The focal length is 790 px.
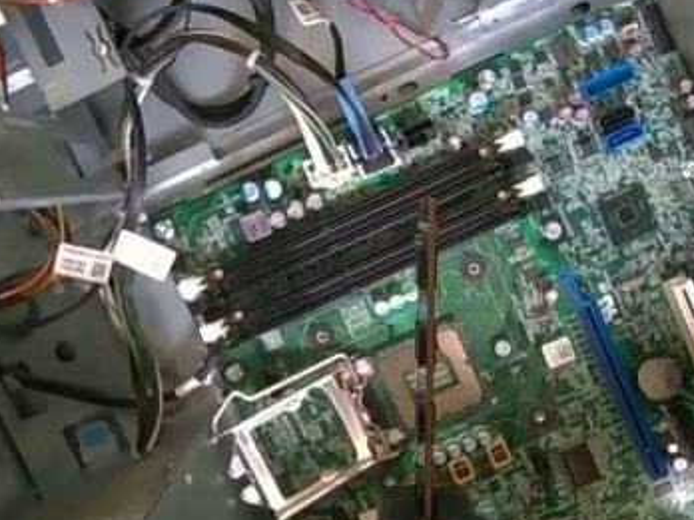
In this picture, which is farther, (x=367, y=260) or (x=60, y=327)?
(x=60, y=327)

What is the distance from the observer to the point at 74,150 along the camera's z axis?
0.316 metres

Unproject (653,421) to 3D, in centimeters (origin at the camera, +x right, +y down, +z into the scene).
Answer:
(14.2, 7.5, 35.8)

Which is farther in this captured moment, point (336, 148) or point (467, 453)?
point (467, 453)

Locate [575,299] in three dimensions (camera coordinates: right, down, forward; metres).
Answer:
(0.100, 0.018, 0.343)

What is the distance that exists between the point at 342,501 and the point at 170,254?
5.52 inches

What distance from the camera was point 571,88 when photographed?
34.1cm

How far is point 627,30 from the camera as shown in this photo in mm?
334

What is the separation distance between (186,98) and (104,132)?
0.039 m

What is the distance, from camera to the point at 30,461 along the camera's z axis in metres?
0.377

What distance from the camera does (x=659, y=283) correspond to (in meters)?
0.350

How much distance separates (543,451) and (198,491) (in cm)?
15.9

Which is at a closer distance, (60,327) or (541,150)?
(541,150)

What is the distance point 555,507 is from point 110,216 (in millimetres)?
241

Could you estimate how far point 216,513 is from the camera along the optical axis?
309 millimetres

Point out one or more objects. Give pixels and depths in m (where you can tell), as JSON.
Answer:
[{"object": "processor socket", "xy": [298, 449], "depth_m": 0.364}, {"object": "ram", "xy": [425, 359]}]

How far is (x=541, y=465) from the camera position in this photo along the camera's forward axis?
1.160 ft

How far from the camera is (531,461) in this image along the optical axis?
0.361m
